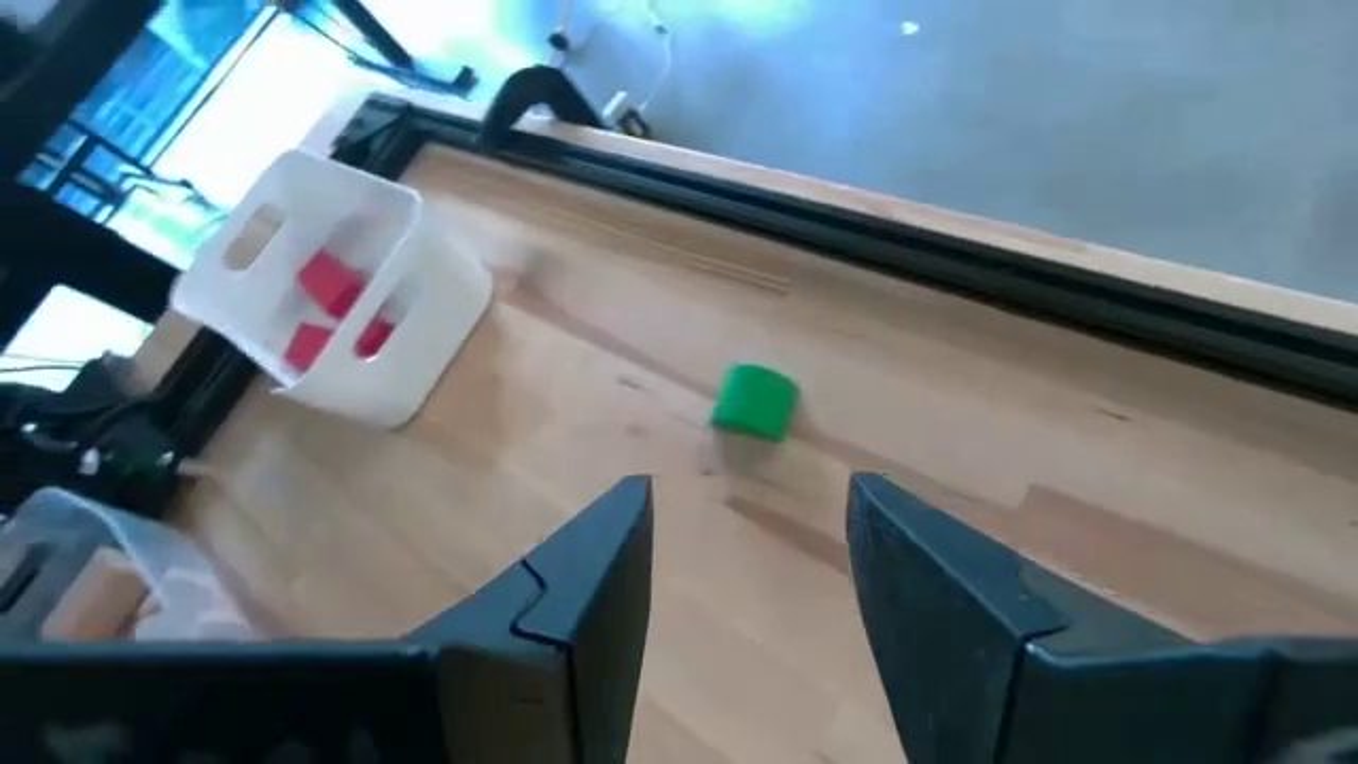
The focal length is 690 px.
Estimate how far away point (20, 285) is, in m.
0.721
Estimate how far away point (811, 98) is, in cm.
159.9
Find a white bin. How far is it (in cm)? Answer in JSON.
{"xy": [319, 204], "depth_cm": 51.7}
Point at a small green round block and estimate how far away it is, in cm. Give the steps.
Location: (756, 400)
Opposite edges: (719, 392), (791, 410)
Span in pixels = sqrt((791 - 719)**2 + (410 - 392)**2) = 74 px
Actual span ~ 3.6 cm
Distance from the camera = focal length * actual span / span in pixels = 690 * 3.6 / 74 = 33.6 cm
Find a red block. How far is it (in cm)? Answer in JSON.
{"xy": [332, 283], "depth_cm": 49.8}
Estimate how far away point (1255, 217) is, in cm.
111.5
